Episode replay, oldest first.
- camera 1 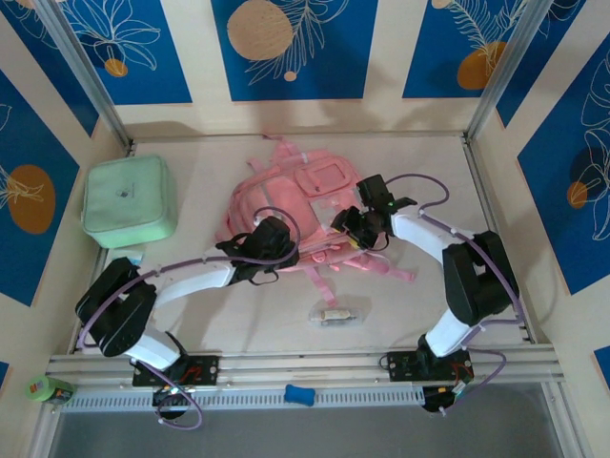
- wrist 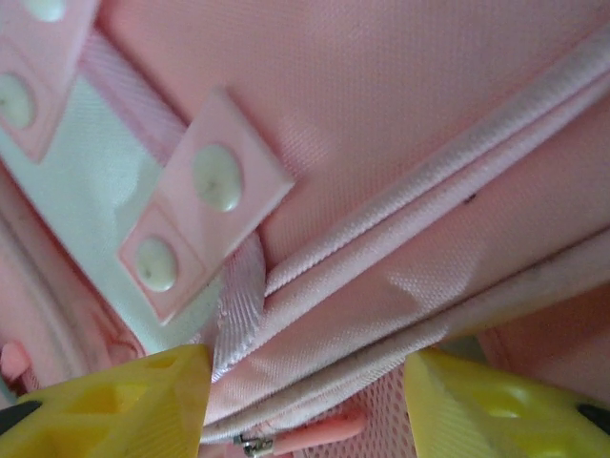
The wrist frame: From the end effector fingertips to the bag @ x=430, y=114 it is 6 centimetres.
